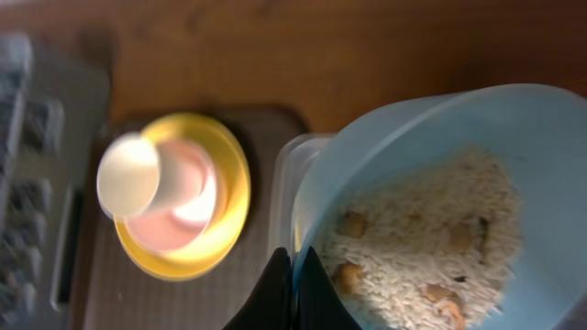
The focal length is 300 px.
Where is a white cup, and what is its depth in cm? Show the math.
Pixel: (148, 181)
Opposite edges: (136, 217), (162, 143)
Span in pixels = sqrt((162 - 136)**2 + (217 - 143)**2) = 78 px
Real span ~ 7.3 cm
Distance = focal length * real span / span in pixels = 300 * 7.3 / 78 = 28.1 cm
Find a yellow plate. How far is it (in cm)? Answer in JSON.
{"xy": [190, 126], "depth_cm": 35.1}
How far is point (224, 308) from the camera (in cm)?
32.7
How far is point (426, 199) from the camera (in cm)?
12.1
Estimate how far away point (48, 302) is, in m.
0.351
